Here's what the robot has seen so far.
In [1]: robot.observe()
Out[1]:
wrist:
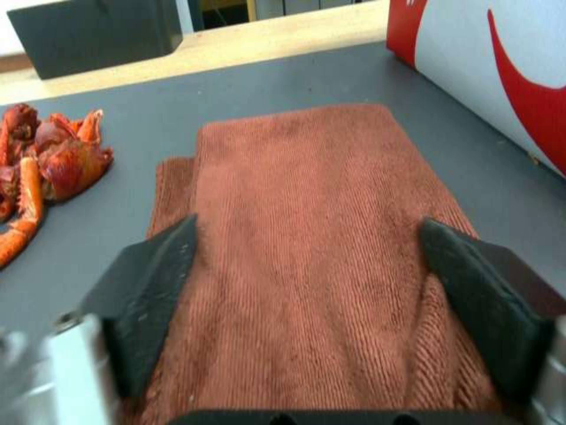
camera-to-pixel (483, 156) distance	17.2 cm
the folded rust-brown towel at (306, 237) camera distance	13.4 cm
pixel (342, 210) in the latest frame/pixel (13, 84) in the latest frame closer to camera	Pixel (342, 210) in the latest frame
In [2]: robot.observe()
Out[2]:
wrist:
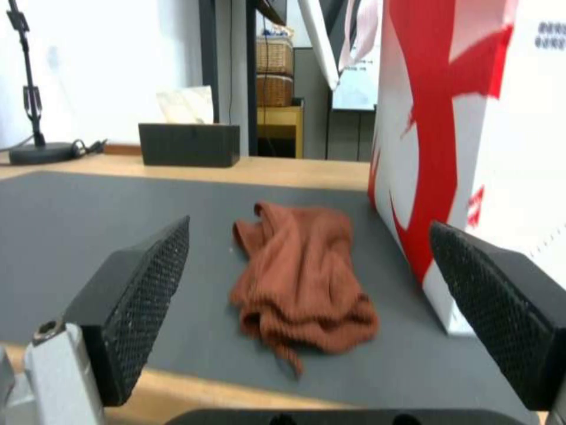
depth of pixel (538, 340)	7.1 cm
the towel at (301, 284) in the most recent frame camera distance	22.5 cm
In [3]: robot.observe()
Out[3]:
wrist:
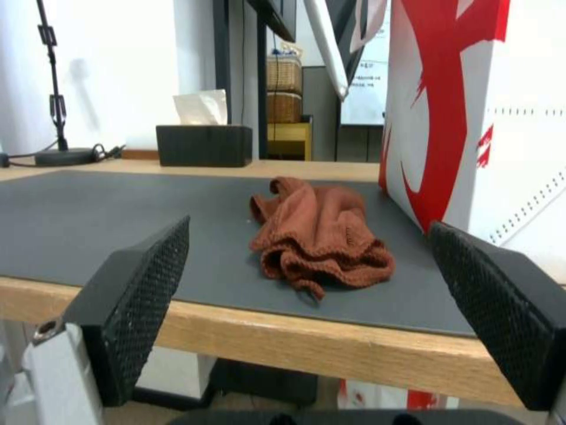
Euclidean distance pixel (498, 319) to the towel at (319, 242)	14.0 cm
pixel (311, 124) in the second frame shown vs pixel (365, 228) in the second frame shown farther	Pixel (311, 124) in the second frame shown
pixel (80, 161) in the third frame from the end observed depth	19.4 cm
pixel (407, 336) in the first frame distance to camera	9.8 cm
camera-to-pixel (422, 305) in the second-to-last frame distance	24.9 cm
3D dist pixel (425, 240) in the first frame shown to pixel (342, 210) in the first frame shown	3.8 cm
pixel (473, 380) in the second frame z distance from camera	18.4 cm
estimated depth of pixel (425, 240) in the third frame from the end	11.8 cm
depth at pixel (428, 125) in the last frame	27.6 cm
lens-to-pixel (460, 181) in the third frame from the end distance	15.9 cm
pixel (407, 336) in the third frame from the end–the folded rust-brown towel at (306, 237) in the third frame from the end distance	5.3 cm
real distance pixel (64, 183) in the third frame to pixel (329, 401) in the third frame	100.7 cm
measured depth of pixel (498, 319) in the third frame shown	8.5 cm
